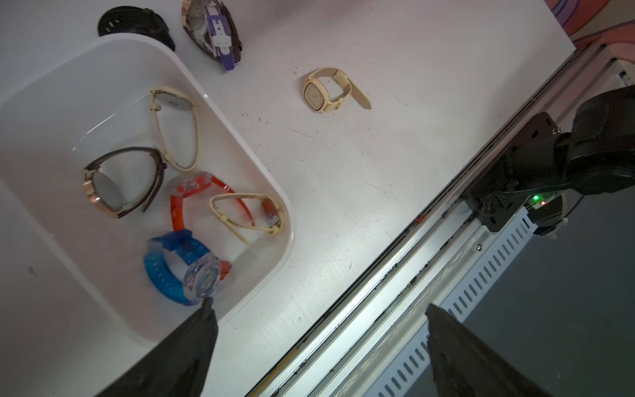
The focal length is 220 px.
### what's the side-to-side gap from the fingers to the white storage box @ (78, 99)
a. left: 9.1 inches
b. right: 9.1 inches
a

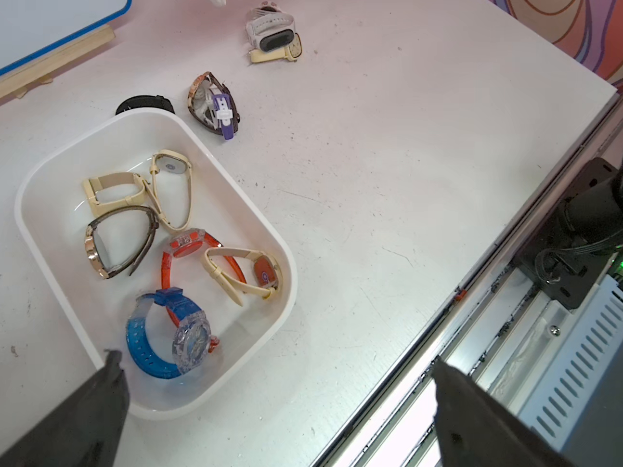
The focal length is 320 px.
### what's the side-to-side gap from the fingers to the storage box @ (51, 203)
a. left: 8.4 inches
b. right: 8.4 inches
a

